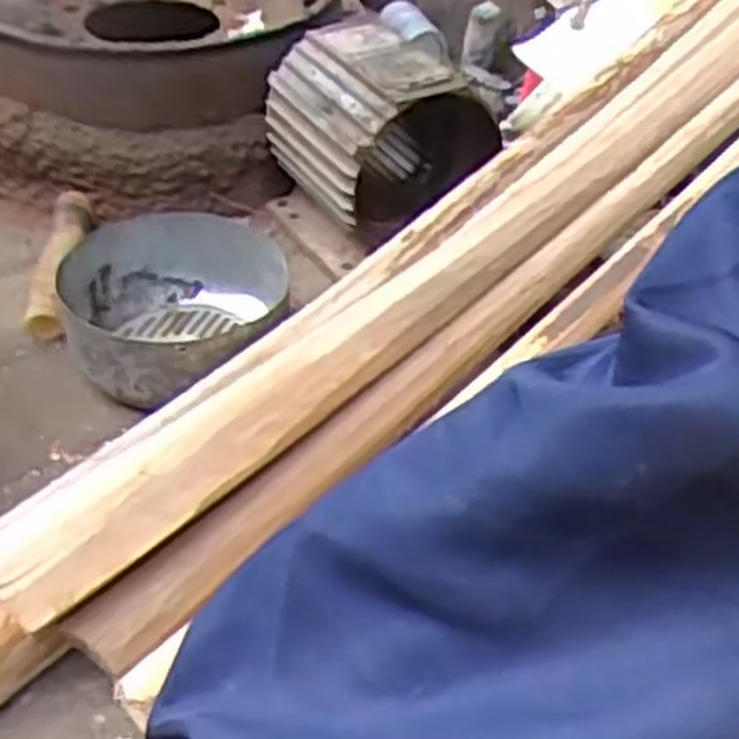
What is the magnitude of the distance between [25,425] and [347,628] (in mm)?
565

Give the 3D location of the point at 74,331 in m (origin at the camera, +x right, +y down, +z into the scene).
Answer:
(-0.216, -0.027, 0.734)

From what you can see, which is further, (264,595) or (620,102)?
(620,102)

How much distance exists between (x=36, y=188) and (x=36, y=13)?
294 millimetres

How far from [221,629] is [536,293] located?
19.67 inches

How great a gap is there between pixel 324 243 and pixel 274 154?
0.121 m

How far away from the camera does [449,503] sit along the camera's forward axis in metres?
0.236

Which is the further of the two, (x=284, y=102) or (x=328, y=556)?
(x=284, y=102)

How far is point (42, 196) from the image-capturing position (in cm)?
100.0

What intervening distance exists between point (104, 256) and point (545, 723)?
69.3 cm

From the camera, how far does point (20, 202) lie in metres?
1.012

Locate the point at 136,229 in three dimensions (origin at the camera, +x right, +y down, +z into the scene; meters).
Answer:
(-0.195, -0.116, 0.847)

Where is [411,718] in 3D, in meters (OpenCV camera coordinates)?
(0.011, 0.088, 0.240)

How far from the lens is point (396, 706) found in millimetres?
247

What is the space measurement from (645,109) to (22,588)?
2.031 ft

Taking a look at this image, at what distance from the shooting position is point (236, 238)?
84.8cm

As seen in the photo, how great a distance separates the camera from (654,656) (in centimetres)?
22.4

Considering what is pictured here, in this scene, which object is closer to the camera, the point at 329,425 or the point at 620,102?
the point at 329,425

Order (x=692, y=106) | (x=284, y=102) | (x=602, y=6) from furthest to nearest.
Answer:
(x=602, y=6) → (x=284, y=102) → (x=692, y=106)

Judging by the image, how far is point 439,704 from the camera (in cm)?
24.1

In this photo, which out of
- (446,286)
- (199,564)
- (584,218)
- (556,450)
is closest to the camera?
(556,450)

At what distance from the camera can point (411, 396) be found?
664 mm

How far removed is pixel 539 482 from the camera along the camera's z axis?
22.1 cm
